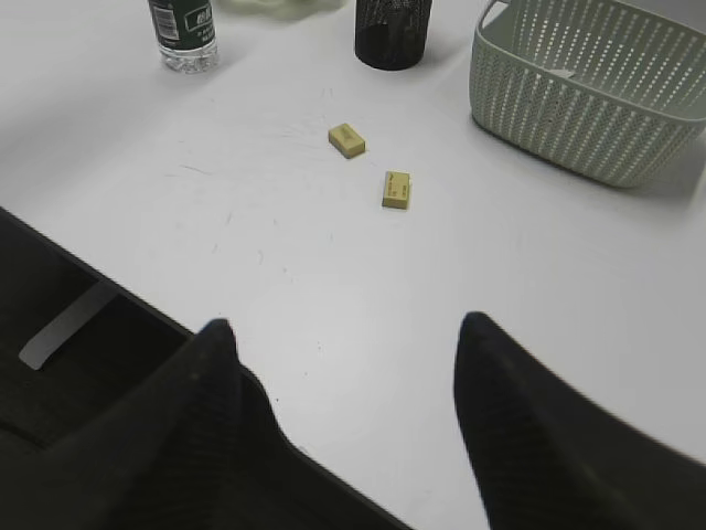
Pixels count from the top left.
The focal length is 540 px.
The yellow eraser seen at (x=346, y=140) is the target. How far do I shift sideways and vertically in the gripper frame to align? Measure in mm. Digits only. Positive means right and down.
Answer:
[4, 43]
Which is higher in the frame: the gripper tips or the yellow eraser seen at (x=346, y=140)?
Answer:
the yellow eraser seen at (x=346, y=140)
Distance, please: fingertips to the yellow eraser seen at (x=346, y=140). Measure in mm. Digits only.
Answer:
386
